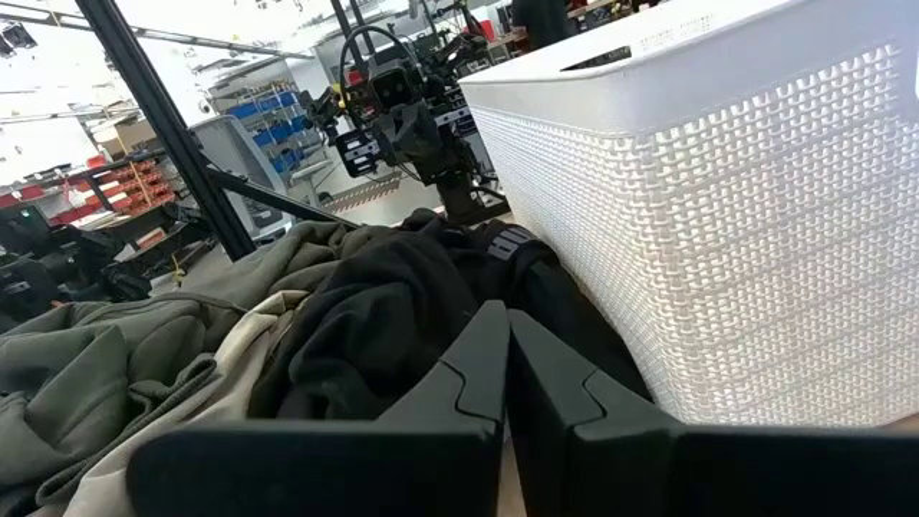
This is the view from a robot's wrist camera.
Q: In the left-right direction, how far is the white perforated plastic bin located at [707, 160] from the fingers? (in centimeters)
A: That's 7.3 centimeters to the right.
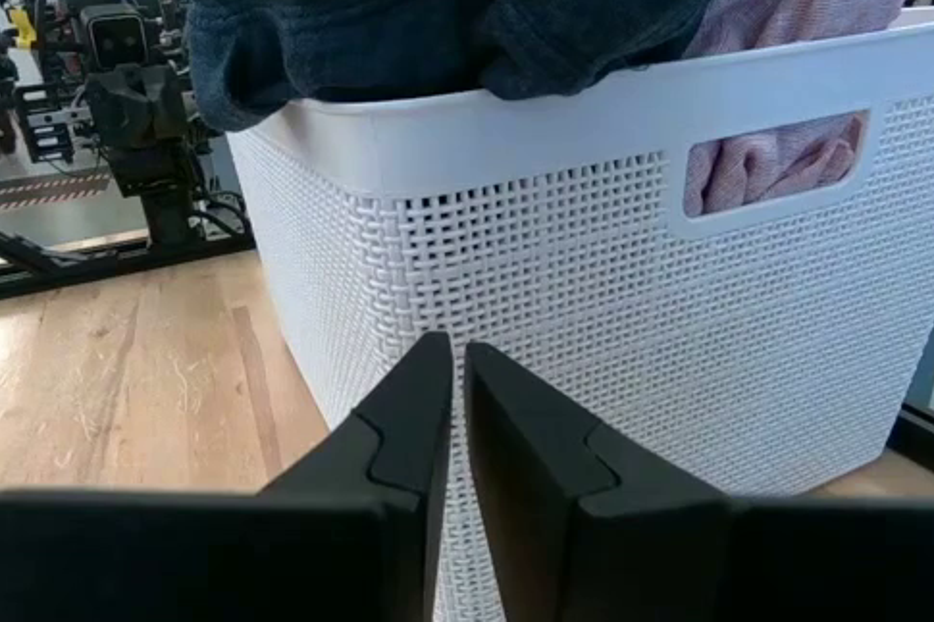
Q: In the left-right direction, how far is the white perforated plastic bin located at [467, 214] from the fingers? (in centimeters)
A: That's 1.0 centimeters to the right.
